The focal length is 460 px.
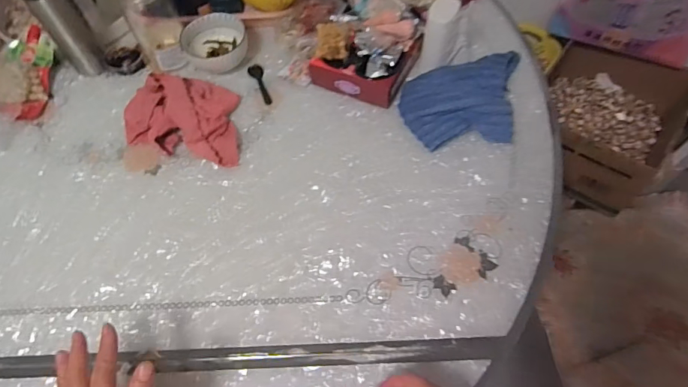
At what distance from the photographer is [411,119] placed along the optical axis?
0.730 m

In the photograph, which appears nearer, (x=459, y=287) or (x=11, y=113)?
(x=459, y=287)

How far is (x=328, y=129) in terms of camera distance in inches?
29.49

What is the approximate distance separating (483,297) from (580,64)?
2.728ft

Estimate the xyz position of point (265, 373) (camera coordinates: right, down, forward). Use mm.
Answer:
(-96, 220, 563)

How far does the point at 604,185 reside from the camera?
95.7cm

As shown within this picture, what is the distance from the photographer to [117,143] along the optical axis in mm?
744

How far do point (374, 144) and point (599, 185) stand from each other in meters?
0.542

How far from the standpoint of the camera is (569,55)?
46.03 inches

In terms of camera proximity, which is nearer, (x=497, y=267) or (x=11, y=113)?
(x=497, y=267)

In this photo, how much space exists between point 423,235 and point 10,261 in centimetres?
57.9

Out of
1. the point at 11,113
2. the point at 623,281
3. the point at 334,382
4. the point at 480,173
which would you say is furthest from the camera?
the point at 623,281

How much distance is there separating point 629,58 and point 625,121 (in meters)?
0.144

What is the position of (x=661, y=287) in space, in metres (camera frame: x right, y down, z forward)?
(0.647, 0.191, 0.936)

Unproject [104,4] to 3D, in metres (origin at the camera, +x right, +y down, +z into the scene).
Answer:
(-0.466, -0.369, 0.892)

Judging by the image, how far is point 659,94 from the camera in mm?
1043

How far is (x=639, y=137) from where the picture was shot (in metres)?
1.032

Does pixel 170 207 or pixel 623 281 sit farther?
pixel 623 281

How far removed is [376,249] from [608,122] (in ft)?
2.360

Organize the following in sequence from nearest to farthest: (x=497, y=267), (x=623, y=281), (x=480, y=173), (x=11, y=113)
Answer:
(x=497, y=267) < (x=480, y=173) < (x=11, y=113) < (x=623, y=281)

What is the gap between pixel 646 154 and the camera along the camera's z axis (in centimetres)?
103.0

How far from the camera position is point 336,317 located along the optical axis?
593mm

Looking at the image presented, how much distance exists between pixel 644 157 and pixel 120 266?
1075mm
